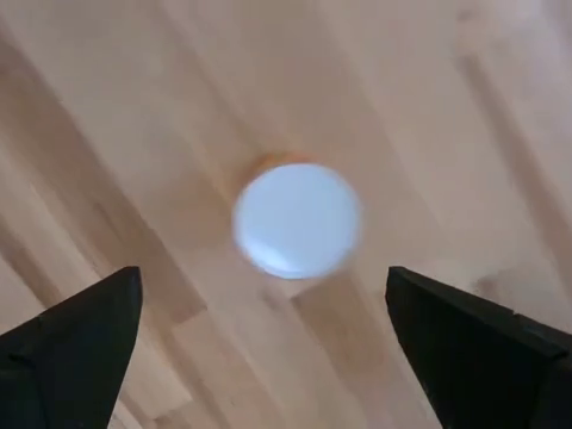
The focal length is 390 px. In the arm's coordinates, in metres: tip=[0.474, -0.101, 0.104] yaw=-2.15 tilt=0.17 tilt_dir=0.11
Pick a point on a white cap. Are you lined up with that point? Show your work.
White cap: at (296, 209)
Spot straight below the gripper: (271, 239)
Gap right in the picture: about 0.009 m
Gap up in the picture: about 0.012 m
Picture right, in the arm's axes = (cos(yaw), sin(yaw)) = (cos(-2.15), sin(-2.15)) = (-0.547, -0.837)
Picture up, in the arm's axes = (-sin(yaw), cos(yaw)) = (0.837, -0.547)
Move = gap right * picture right + gap up * picture up = 0.009 * (-0.547, -0.837) + 0.012 * (0.837, -0.547) = (0.005, -0.014) m
Goal = tip + move = (0.474, -0.101) + (0.005, -0.014) = (0.479, -0.115) m
Length of the move = sqrt(0.005^2 + (-0.014)^2) = 0.015 m
Lined up (within 0.02 m)? 0.015 < 0.02, so yes
